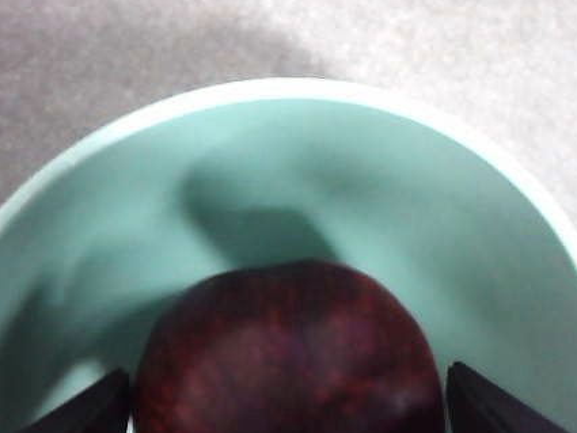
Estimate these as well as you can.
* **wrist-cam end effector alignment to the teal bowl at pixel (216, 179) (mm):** left: 17, then up: 36
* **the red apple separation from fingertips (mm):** 28
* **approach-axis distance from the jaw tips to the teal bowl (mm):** 23
